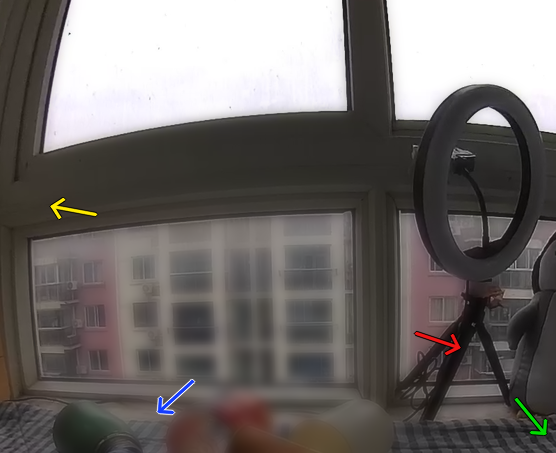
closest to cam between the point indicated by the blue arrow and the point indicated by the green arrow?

point indicated by the green arrow

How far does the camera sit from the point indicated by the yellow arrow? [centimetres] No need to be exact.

73

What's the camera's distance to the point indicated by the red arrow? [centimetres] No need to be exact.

53

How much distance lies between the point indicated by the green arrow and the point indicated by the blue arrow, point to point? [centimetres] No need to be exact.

58

